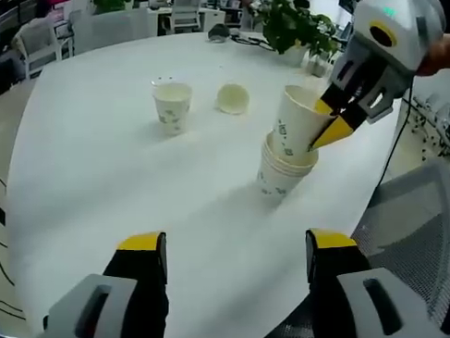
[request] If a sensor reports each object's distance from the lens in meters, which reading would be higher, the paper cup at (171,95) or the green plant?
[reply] The green plant.
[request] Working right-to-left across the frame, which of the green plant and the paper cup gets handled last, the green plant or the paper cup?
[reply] The paper cup.
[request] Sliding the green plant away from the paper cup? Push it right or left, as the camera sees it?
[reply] Right.
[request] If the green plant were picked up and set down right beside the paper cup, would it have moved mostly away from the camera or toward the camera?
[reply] Toward the camera.
